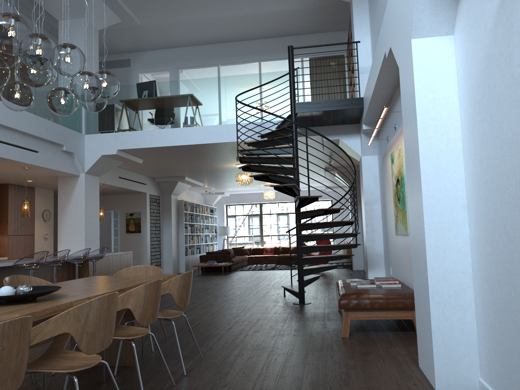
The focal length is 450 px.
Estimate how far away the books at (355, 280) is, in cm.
614.1
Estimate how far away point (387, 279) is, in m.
6.10
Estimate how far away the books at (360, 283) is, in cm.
581.9
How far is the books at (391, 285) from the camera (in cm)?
548.3
